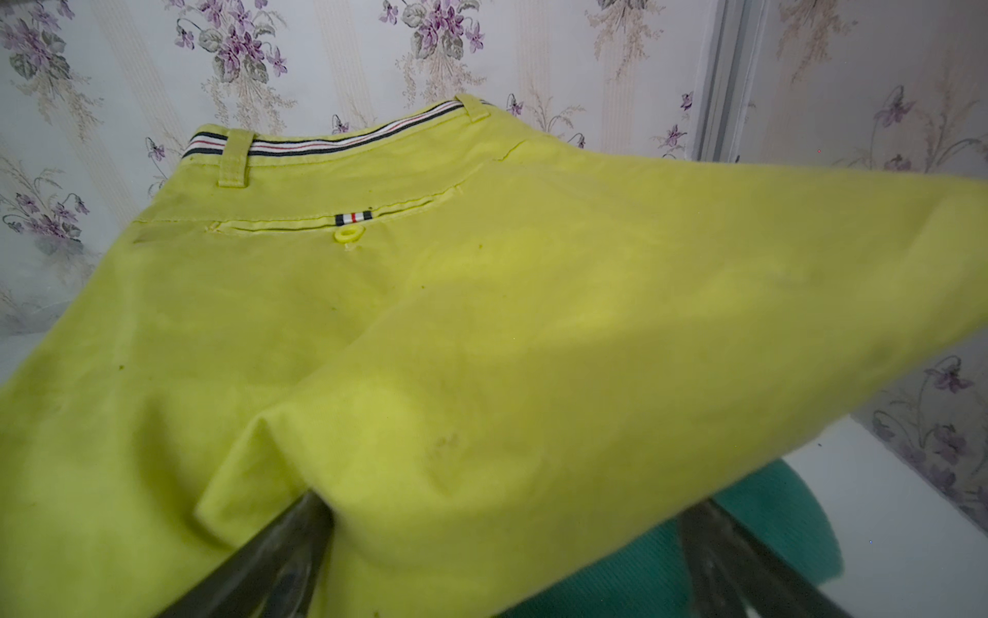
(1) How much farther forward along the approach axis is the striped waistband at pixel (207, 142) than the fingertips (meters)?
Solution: 0.197 meters
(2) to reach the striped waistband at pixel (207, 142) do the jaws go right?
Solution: no
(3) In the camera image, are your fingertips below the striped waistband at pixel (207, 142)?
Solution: yes
